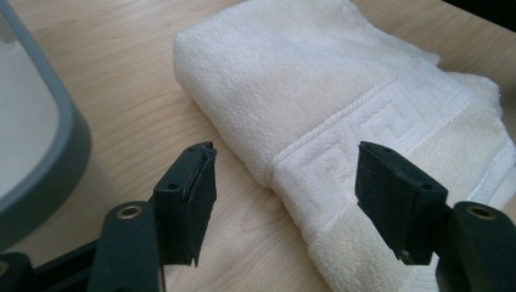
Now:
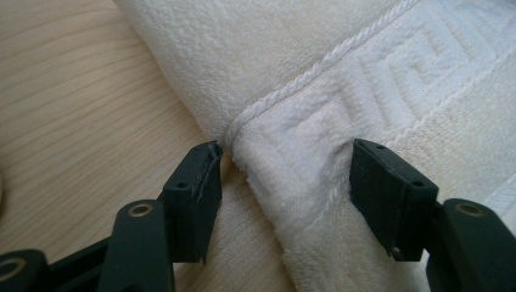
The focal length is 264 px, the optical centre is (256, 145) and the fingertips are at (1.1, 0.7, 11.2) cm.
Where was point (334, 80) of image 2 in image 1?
[333, 135]
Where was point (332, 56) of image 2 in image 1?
[330, 121]
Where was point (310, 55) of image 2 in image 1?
[315, 120]
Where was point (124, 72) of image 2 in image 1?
[192, 136]
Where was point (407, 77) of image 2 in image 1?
[383, 133]
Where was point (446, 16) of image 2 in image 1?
[407, 94]
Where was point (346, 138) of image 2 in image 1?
[346, 172]
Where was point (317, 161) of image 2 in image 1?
[326, 187]
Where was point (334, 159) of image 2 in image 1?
[338, 186]
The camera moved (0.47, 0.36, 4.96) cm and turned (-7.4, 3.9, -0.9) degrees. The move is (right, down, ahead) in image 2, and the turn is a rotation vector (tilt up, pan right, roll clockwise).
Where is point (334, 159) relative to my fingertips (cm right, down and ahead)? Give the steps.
Same point in image 1: (338, 186)
Lens distortion: small, but the point shifts too little to triangulate reliably
Estimated depth ≈ 9.7 cm
Right of the camera = (x - centre x) * depth / focal length = (334 - 256) * 9.7 / 264 = 2.9 cm
Down from the camera = (y - centre y) * depth / focal length = (159 - 145) * 9.7 / 264 = 0.5 cm
Offset = (right, down, depth) - fingertips = (2.9, 0.5, 9.7) - (1.1, 0.7, 11.2) = (1.8, -0.2, -1.5) cm
Between the fingers? yes
